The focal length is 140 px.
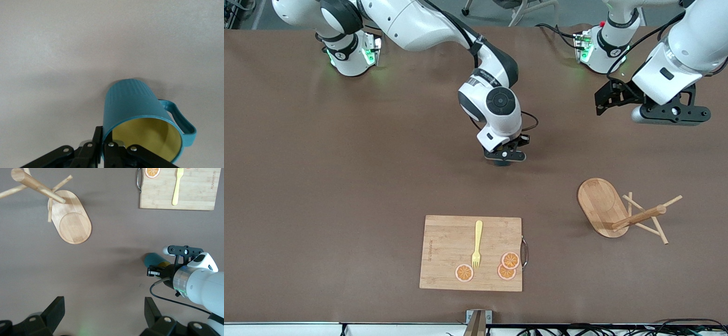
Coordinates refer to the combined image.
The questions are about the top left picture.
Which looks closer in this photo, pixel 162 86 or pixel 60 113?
pixel 162 86

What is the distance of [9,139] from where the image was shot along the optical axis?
0.29m

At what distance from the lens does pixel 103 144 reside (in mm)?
127

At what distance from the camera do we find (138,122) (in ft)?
0.65

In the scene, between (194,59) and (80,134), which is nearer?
(194,59)

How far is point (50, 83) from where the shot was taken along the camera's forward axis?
0.772 feet

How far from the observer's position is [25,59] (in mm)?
230

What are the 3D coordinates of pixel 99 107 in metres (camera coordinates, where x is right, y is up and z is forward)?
(-0.024, -0.039, 0.234)

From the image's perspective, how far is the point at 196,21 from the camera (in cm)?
18.2

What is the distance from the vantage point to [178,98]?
21.4 cm

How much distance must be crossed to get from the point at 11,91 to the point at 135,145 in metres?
0.26

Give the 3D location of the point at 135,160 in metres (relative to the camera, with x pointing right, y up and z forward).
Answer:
(0.017, -0.057, 0.102)

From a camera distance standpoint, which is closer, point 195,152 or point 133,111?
point 133,111

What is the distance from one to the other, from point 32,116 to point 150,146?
0.735 ft

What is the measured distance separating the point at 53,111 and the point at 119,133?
136 millimetres

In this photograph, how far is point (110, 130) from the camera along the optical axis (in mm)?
124

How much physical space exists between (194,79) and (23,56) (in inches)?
10.98
